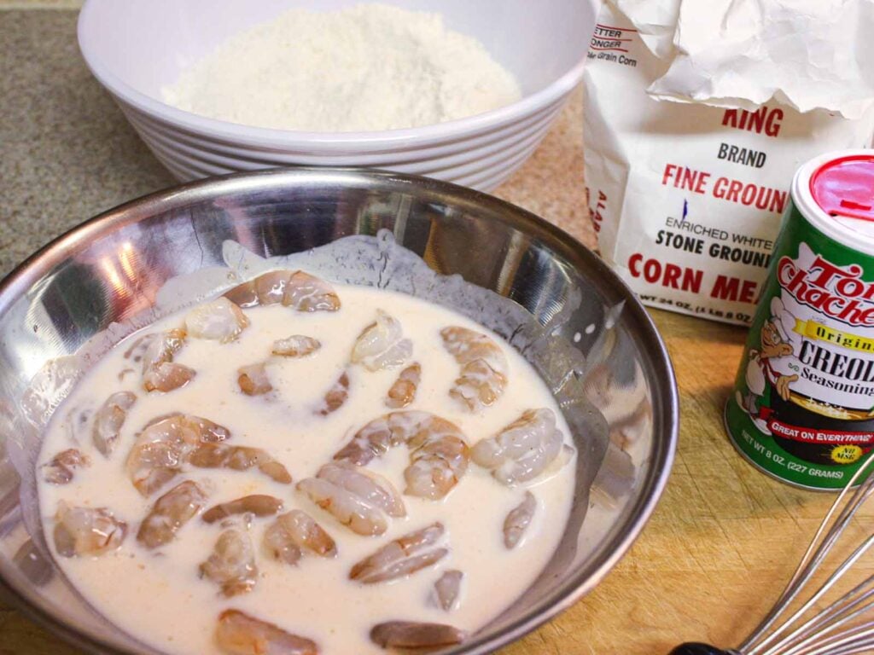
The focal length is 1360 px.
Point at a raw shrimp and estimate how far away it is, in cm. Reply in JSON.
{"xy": [423, 445], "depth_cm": 53.1}
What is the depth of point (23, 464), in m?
0.521
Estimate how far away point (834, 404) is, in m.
0.529
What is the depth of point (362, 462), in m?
0.525
